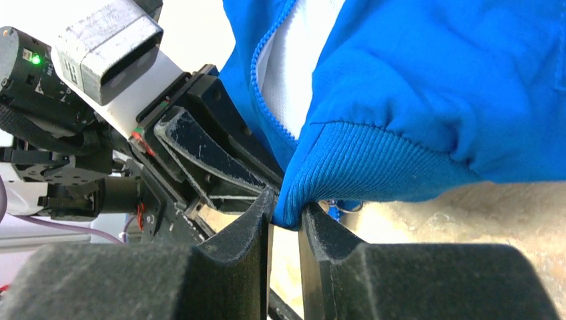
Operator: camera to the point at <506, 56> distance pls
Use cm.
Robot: 11
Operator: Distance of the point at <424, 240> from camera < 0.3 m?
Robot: Yes
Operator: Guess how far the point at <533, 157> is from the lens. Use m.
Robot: 0.11
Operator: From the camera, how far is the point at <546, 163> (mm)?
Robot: 117
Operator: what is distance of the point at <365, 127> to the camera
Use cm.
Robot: 11
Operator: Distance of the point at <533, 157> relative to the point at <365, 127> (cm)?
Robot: 7
